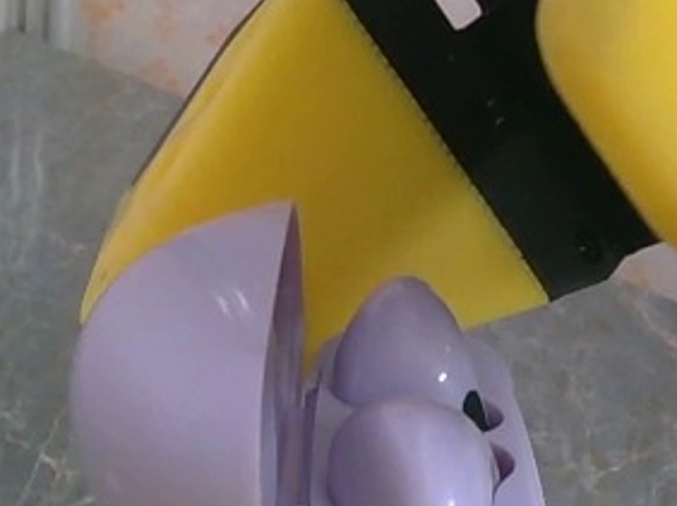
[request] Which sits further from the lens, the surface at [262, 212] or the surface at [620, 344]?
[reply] surface at [620, 344]
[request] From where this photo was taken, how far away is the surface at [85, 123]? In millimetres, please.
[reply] 703
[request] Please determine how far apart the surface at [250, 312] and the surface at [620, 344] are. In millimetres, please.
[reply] 563
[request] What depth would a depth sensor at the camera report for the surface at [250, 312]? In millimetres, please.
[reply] 68
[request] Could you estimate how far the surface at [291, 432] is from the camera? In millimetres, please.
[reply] 79
